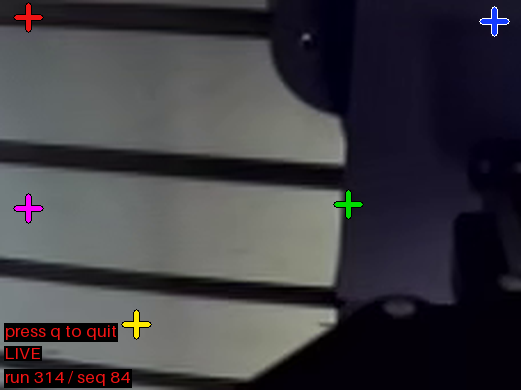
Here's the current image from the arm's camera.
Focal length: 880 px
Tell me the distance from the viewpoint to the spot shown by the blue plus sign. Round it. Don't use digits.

Sixteen centimetres.

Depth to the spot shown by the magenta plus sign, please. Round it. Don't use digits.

Twenty-nine centimetres.

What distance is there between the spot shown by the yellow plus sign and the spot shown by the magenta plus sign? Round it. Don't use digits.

Six centimetres.

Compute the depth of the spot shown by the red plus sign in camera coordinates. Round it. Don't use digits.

Twenty-six centimetres.

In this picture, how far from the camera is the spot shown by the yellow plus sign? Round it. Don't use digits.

Thirty-two centimetres.

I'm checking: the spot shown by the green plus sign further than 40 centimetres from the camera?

No.

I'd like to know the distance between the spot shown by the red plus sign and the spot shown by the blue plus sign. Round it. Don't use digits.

Fifteen centimetres.

